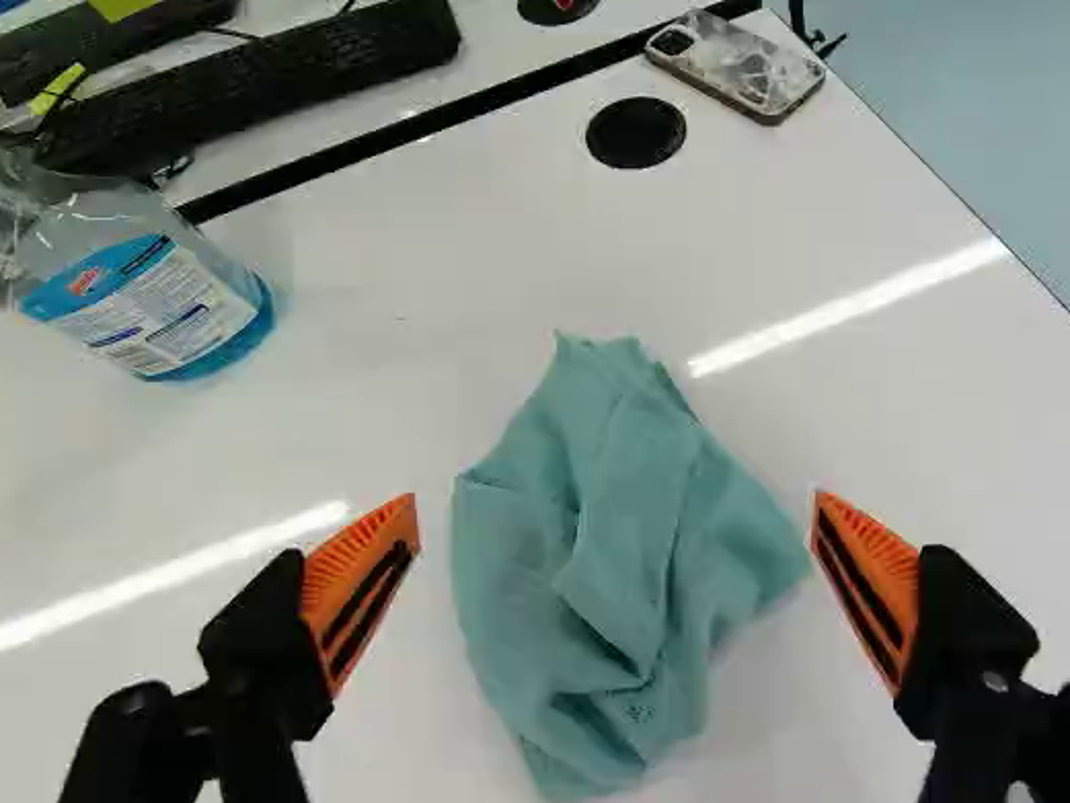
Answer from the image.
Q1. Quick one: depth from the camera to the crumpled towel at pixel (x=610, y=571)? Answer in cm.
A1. Roughly 23.8 cm.

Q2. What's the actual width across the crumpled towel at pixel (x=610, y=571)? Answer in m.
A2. roughly 0.183 m

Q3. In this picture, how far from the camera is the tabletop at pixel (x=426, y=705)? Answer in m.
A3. Close to 0.264 m.

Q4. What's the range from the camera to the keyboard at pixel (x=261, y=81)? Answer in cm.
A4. That's 47.2 cm.

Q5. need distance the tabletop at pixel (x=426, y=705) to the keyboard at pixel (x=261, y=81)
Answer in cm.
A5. ~57.2 cm

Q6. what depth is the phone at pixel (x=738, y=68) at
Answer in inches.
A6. Depth: 17.5 in.

